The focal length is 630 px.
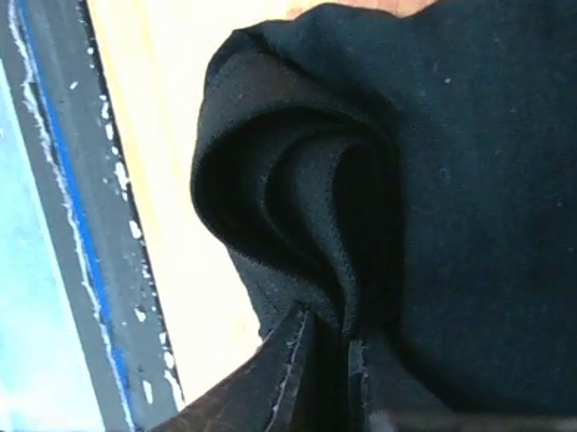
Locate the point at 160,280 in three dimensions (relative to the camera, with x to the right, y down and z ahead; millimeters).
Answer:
(-51, 27, 265)

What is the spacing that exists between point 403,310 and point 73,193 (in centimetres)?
24.1

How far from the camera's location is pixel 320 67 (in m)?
0.132

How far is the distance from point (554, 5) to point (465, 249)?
0.136 ft

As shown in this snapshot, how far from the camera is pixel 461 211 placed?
0.351 feet

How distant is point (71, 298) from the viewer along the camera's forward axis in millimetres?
366

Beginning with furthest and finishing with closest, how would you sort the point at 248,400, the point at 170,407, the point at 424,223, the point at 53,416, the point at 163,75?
the point at 53,416 > the point at 170,407 > the point at 163,75 > the point at 424,223 > the point at 248,400

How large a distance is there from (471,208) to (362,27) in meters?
0.043

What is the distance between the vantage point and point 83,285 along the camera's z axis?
1.123 feet

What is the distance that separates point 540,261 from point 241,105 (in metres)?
0.062

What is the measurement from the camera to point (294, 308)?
0.137 meters

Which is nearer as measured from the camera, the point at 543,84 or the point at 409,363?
the point at 543,84

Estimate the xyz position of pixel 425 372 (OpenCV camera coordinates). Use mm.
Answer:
(26, 30, 117)

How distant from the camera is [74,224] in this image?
328 millimetres

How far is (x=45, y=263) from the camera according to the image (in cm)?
39.4

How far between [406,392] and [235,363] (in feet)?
0.468

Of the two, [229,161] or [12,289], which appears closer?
[229,161]

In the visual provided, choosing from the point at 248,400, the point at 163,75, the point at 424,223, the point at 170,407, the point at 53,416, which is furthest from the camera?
the point at 53,416

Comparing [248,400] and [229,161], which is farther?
[229,161]

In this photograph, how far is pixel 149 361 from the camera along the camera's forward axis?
0.979 ft

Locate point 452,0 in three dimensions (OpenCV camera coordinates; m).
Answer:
(0.028, -0.037, 0.108)

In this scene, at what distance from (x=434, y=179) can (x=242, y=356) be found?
129 millimetres

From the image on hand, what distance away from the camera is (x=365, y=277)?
0.123m
